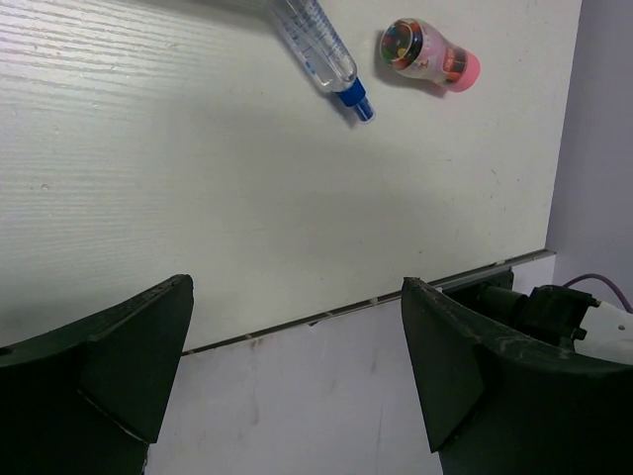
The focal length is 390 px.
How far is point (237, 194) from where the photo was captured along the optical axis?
1.026 feet

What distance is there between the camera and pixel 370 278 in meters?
0.43

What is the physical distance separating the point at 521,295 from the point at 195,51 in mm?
508

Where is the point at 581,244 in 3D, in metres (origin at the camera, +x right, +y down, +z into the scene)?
(0.512, 0.007, 0.722)

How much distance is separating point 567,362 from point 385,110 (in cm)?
36.7

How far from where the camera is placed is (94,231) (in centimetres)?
25.3

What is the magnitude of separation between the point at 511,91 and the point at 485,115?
3.07 inches

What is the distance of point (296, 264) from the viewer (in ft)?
1.19

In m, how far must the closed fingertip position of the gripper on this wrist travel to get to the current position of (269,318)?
0.22

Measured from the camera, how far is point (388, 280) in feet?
1.48

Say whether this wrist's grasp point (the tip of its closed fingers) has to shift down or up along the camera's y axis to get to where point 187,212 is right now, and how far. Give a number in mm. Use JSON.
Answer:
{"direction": "up", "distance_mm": 38}

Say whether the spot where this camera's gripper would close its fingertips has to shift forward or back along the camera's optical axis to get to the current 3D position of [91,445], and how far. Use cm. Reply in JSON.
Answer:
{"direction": "back", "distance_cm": 6.6}

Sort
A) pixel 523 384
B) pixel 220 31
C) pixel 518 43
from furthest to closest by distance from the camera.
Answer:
1. pixel 518 43
2. pixel 220 31
3. pixel 523 384

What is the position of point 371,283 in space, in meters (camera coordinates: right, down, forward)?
(0.070, 0.047, 0.435)

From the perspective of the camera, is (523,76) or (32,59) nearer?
(32,59)

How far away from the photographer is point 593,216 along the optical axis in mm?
700

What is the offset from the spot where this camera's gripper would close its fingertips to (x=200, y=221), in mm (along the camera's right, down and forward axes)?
(-78, -32, 147)

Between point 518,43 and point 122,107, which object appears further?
point 518,43

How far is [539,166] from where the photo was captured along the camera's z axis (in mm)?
652

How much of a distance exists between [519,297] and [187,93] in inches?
19.46

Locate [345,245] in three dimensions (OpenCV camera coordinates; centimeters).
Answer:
(3.7, 0.5, 39.9)

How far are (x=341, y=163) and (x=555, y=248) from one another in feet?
1.97

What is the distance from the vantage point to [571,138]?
2.317 ft

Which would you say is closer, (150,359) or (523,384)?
(523,384)

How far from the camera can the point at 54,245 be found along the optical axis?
241 mm

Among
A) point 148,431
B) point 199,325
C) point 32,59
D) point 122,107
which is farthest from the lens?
point 199,325

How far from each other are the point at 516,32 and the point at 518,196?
0.789 ft
